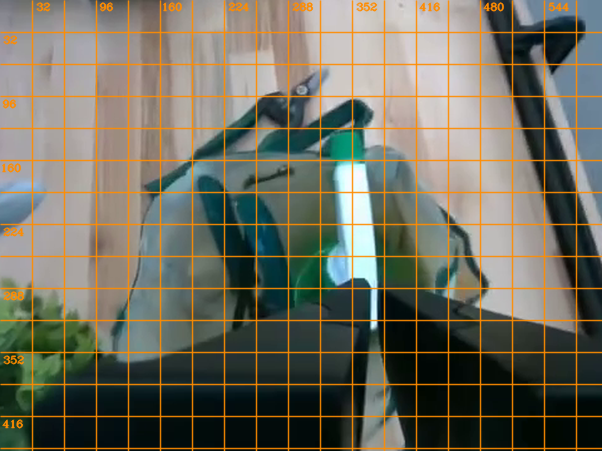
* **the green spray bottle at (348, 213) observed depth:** 0.189 metres
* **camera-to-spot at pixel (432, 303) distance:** 0.077 metres
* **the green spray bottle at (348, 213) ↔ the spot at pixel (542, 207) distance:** 0.251 metres
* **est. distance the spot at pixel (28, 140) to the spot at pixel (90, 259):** 0.137 metres
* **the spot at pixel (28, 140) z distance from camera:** 0.399 metres
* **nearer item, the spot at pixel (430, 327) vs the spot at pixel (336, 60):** the spot at pixel (430, 327)
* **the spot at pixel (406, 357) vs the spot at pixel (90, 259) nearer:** the spot at pixel (406, 357)
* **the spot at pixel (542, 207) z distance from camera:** 0.347 metres
